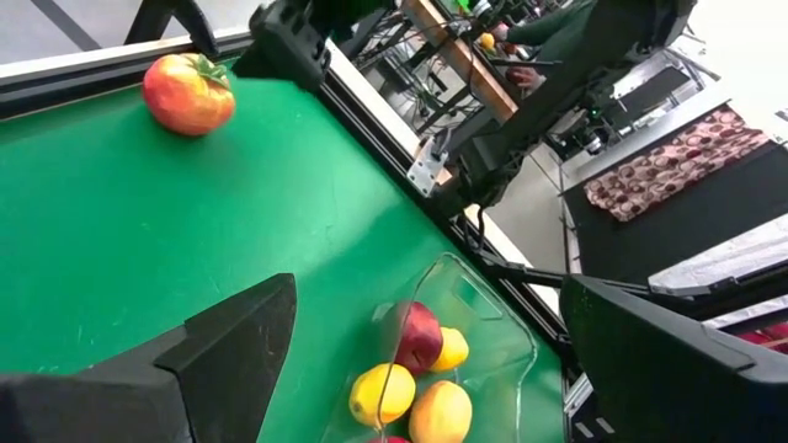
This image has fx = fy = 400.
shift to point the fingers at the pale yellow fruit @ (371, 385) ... left by 34 millimetres, down by 204 millimetres
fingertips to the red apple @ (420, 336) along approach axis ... 242 millimetres
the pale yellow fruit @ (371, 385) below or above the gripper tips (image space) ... below
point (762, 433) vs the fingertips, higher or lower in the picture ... lower
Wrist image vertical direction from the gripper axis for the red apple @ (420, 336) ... down
